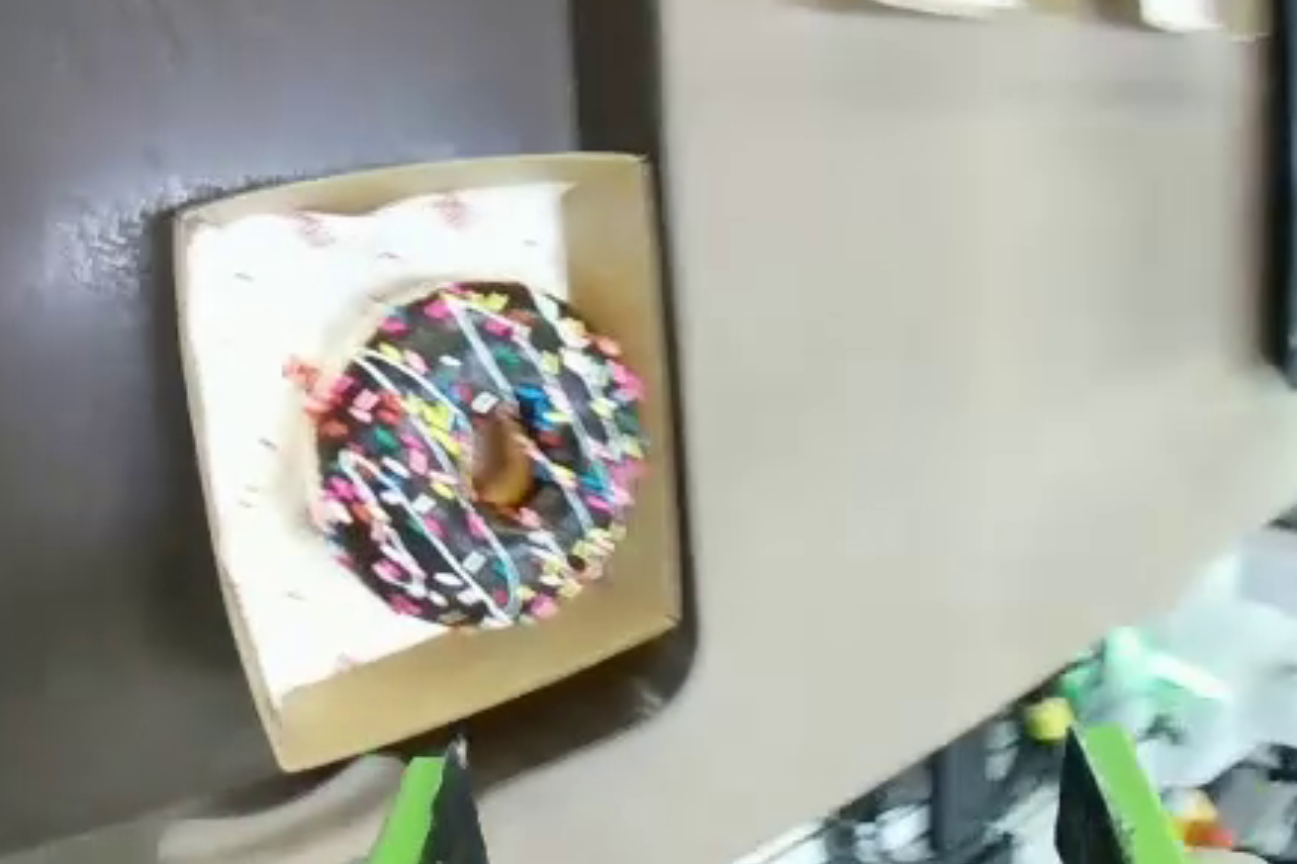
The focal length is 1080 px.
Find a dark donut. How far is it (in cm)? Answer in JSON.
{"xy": [482, 375], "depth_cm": 26.5}
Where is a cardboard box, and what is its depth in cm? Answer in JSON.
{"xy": [464, 672], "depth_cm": 29.5}
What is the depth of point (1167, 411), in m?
0.582
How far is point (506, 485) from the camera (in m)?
0.278
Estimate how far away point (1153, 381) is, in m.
0.567
